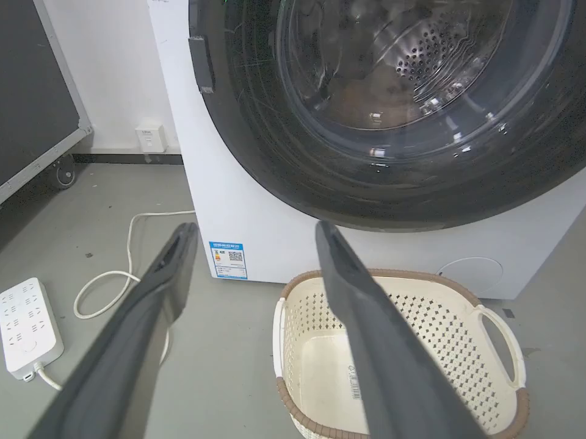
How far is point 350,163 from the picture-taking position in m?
0.425

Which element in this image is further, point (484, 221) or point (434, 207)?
point (484, 221)

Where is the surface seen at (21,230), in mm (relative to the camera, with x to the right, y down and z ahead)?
(-841, 37, 822)

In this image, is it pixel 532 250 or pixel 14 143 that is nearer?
pixel 532 250

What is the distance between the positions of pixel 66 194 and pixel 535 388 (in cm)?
134.3

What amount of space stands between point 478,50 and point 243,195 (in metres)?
0.371

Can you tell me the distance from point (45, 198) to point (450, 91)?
121.8 centimetres

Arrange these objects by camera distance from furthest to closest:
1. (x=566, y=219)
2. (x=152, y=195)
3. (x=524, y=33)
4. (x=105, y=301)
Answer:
(x=152, y=195)
(x=105, y=301)
(x=566, y=219)
(x=524, y=33)

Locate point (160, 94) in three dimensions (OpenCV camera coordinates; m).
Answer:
(-0.447, -0.422, 0.949)

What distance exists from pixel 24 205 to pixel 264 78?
3.507 feet

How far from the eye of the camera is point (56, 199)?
3.100 feet

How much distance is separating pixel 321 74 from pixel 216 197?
253 millimetres

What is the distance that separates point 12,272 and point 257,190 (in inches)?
28.97

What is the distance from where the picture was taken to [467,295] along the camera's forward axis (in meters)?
0.471

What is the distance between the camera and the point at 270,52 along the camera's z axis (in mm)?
356

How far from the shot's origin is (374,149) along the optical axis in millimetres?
448

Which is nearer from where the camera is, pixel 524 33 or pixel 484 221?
pixel 524 33

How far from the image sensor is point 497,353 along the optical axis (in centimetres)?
42.0

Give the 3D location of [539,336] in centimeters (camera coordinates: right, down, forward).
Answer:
(46.2, 21.9, 59.1)

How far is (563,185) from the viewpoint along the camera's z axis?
17.37 inches

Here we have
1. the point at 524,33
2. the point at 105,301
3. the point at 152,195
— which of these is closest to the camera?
the point at 524,33

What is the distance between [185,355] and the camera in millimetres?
543

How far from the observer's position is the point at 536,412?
49.0 cm
